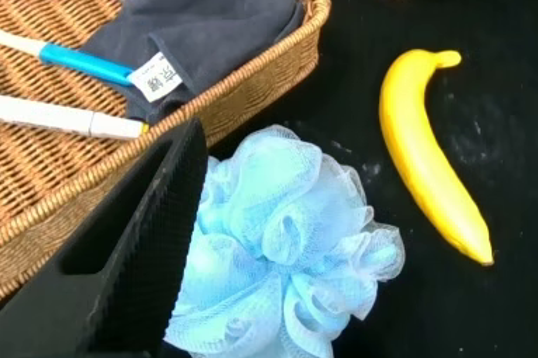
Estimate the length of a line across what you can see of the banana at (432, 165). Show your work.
True size ≈ 15.3 cm
Edges: (414, 51), (444, 236)
Size in pixels = √((444 − 414)² + (236 − 51)²) = 187 px
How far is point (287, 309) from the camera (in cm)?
22.0
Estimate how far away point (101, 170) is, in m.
0.260
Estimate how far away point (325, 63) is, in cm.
39.5
